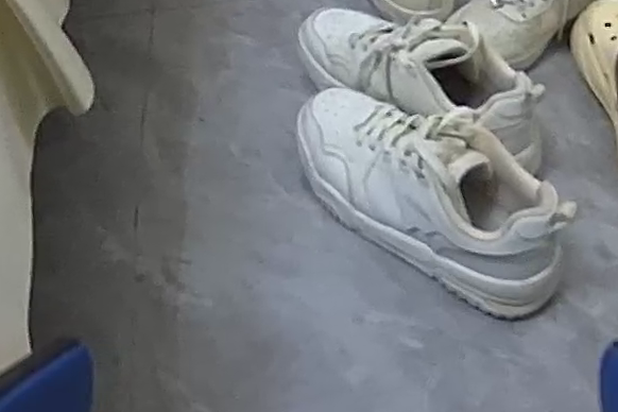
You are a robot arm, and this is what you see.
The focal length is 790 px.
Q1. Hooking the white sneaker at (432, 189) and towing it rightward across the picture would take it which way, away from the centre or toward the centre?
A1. away from the centre

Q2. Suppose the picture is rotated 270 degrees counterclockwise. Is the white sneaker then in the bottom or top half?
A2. bottom

